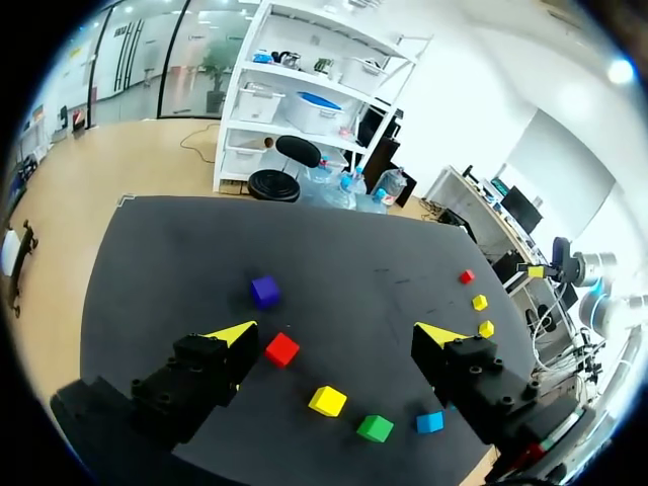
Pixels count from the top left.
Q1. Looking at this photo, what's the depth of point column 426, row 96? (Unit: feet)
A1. 5.7 feet.

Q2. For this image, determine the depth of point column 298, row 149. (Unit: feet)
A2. 3.7 feet.

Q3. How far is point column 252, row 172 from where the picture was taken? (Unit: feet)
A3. 4.6 feet.

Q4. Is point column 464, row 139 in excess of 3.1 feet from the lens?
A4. Yep.

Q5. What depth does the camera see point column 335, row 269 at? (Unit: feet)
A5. 1.2 feet.

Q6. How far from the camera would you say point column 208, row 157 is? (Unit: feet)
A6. 5.3 feet.

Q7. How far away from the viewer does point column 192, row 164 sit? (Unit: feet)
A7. 4.8 feet.

